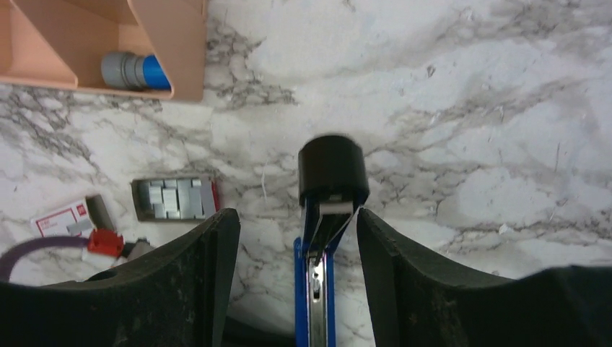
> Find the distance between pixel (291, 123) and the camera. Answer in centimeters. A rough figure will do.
about 26 centimeters
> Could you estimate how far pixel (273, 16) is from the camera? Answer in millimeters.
about 247 millimeters
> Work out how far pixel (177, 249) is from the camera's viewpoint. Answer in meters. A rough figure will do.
about 0.09 meters
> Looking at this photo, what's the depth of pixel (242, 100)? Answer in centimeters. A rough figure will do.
about 26 centimeters
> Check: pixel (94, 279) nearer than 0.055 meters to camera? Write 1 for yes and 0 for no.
0
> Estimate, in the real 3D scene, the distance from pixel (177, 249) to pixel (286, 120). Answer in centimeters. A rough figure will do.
about 18 centimeters
